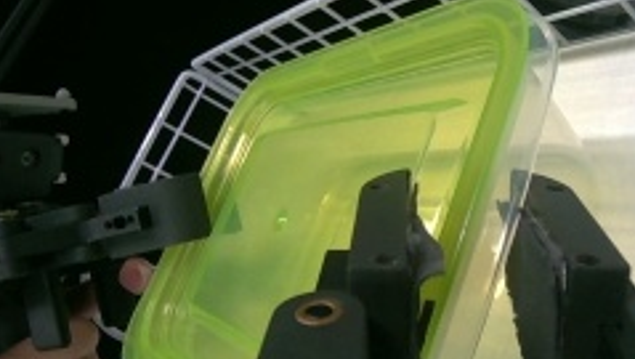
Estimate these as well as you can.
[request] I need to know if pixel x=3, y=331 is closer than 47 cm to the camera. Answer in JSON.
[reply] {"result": true}
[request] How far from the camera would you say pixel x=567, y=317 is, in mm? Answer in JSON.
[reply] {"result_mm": 69}
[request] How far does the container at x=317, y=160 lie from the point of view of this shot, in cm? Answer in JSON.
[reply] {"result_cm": 19.7}
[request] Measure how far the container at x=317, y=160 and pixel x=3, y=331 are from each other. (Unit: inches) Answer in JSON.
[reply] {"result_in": 6.1}
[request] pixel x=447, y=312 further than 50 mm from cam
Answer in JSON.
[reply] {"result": true}
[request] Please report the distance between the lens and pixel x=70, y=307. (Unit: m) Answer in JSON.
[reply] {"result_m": 0.252}
